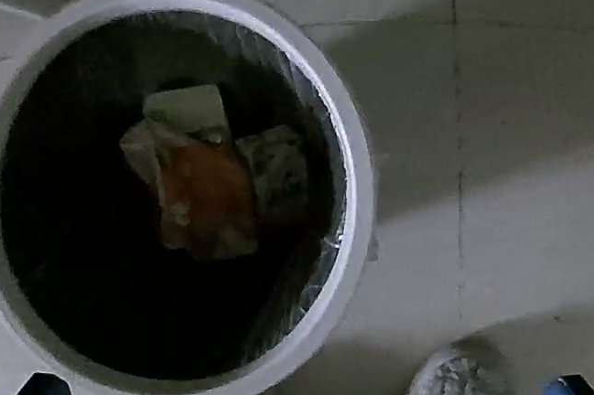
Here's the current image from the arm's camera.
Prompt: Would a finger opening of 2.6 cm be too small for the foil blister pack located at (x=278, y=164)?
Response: yes

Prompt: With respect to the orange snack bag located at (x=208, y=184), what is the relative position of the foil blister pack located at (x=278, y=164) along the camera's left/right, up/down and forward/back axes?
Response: 5.4 cm right / 1.7 cm up / 1.4 cm forward

